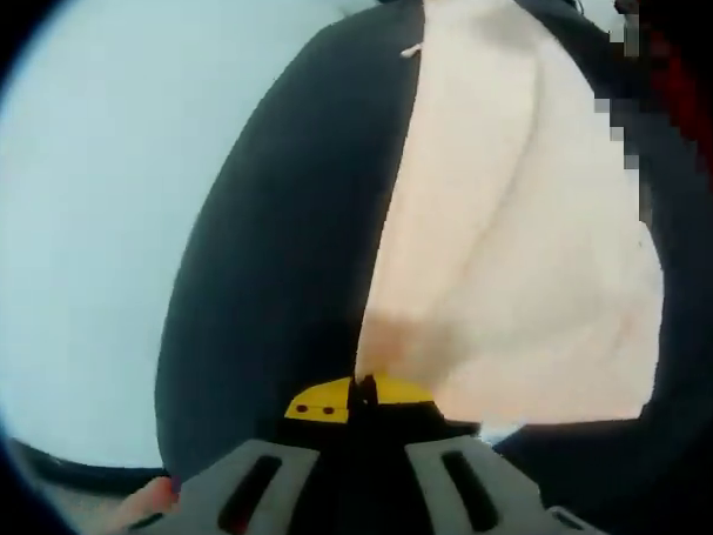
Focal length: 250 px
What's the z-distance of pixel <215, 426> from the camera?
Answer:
About 185 mm.
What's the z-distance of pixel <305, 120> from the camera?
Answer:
About 258 mm.
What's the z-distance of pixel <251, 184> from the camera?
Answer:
About 270 mm.
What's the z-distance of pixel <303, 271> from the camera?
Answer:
About 177 mm.
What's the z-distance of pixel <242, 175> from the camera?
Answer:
About 297 mm.
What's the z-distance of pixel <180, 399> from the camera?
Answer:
About 236 mm.
